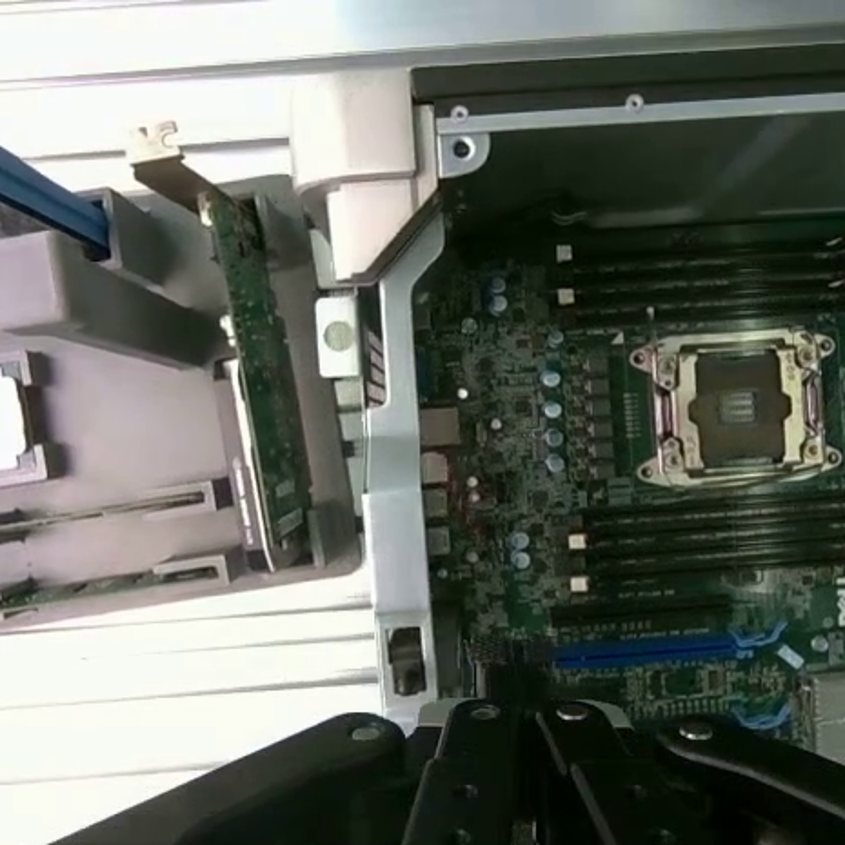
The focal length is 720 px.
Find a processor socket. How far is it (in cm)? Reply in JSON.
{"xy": [738, 418], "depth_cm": 35.3}
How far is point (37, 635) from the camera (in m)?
0.372
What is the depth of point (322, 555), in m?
0.330
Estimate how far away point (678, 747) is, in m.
0.100
